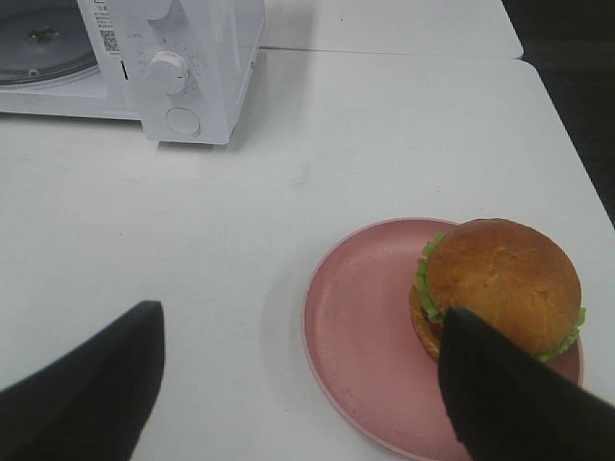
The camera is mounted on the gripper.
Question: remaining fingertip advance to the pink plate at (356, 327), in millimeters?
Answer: 222 mm.

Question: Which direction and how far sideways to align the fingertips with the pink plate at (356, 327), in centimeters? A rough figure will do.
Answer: 4 cm to the right.

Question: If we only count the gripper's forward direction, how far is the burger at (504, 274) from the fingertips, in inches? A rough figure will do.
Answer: 6 in.

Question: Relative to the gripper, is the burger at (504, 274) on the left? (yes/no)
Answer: No.

